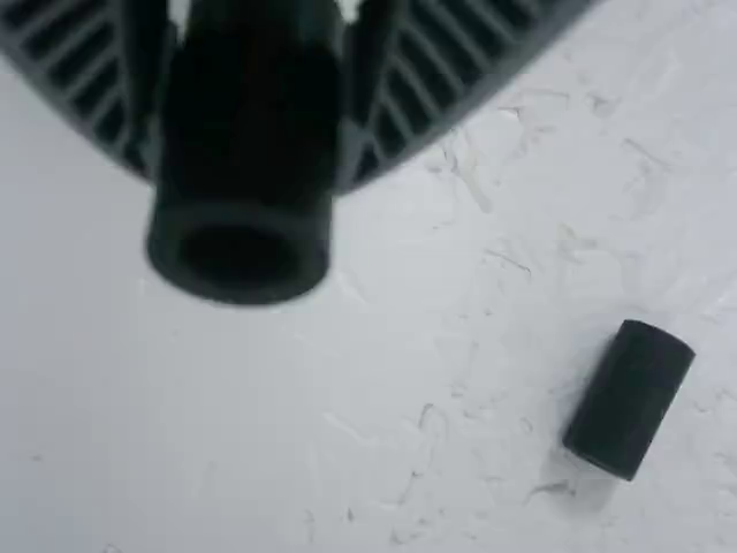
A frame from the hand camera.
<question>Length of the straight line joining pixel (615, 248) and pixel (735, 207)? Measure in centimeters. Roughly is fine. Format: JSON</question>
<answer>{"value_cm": 5}</answer>
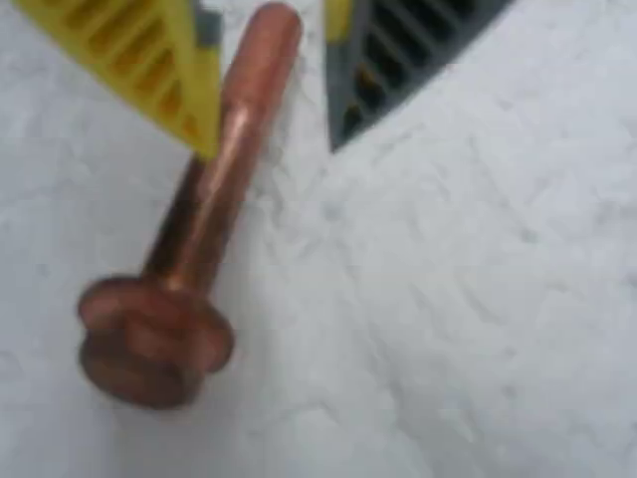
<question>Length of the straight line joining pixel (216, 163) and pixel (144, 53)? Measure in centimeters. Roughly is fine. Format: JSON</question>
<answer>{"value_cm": 4}</answer>
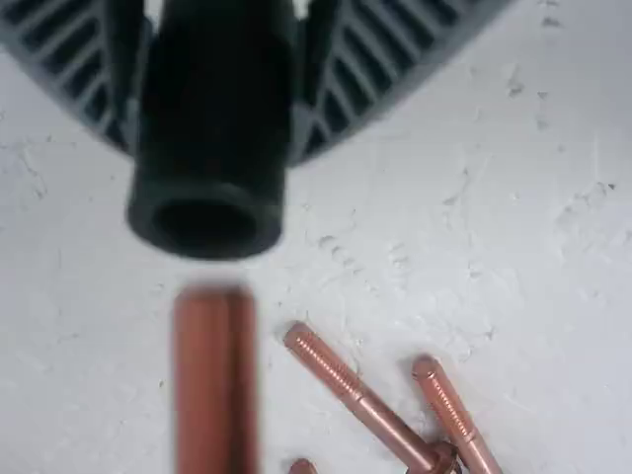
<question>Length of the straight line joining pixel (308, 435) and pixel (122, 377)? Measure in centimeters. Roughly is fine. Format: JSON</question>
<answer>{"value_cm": 9}</answer>
